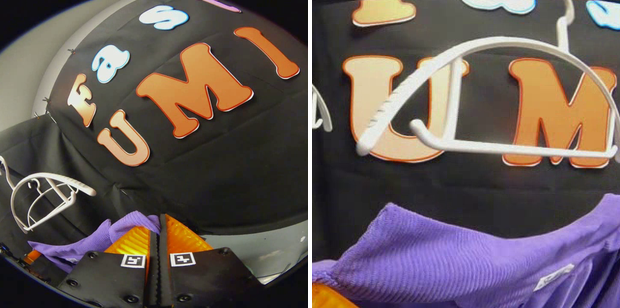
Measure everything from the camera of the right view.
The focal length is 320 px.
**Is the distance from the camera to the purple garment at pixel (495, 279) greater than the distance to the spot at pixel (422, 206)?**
No

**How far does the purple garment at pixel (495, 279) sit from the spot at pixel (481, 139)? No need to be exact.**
63 cm

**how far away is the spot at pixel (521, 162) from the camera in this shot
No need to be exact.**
82 cm

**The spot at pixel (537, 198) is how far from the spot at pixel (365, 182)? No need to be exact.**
48 cm

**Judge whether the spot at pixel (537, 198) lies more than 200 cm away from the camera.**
No

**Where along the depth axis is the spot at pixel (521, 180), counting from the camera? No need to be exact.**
83 cm

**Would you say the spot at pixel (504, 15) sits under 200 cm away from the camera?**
Yes

